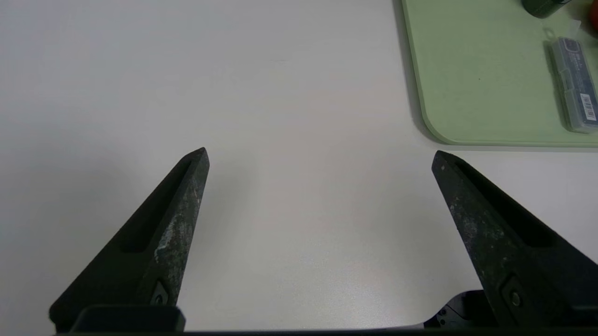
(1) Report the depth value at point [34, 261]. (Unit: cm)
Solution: 22.6 cm
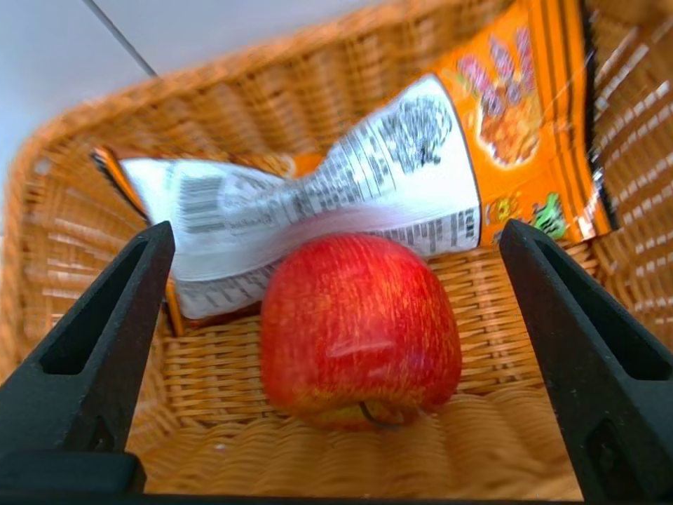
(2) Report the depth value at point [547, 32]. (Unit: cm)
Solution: 18.3 cm
